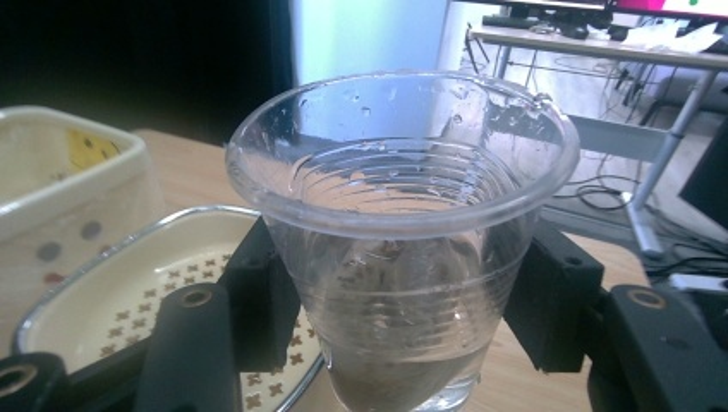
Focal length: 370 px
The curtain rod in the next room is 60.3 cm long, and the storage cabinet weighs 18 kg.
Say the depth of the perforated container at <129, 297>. 21.5 cm
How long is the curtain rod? 60.3 cm
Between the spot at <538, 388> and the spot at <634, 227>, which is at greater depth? the spot at <634, 227>
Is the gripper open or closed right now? It is partly open, with its fingers on either side of something.
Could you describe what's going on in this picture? A clear plastic cup with some clear liquid in it sits between two black gripper fingers above a light wooden table. To the left are a cream dish with a pattern of small cross shapes and a pale container with dots on it. In the background there is another table, with cables strewn across the floor.
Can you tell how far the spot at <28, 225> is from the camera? 22.3 cm
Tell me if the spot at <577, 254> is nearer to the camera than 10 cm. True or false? true
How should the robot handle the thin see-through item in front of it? Gently and upright, without squeezing hard.
